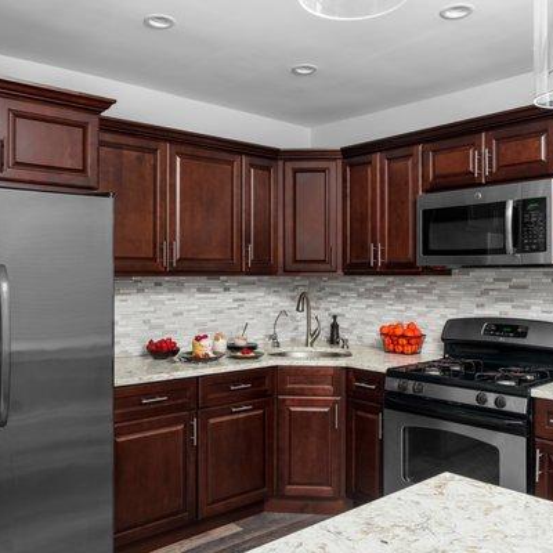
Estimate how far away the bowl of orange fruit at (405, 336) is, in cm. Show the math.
Edges: (379, 335), (425, 335)
Actual size ≈ 28.9 cm
Size in pixels = 425 - 379 = 46 px
Focal length ≈ 590 px
Depth = focal length × actual size / size in pixels = 590 × 28.9 / 46 = 370.7 cm
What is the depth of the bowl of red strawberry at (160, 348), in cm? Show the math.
Edges: (145, 351), (179, 347)
Actual size ≈ 19.6 cm
Size in pixels = √((179 - 145)² + (351 - 347)²) = 34 px
Depth = focal length × actual size / size in pixels = 590 × 19.6 / 34 = 340.1 cm
